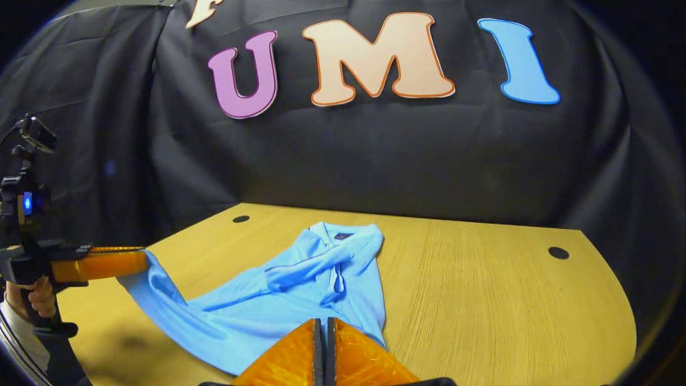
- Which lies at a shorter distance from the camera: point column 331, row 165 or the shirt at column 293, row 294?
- the shirt at column 293, row 294
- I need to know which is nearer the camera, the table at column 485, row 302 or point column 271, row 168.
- the table at column 485, row 302
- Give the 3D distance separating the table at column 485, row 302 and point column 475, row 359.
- about 11.5 centimetres
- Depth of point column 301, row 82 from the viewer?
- about 59.3 centimetres
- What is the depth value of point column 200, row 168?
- about 78.4 centimetres
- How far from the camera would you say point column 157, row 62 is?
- about 66.2 centimetres
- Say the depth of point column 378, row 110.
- about 56.7 centimetres
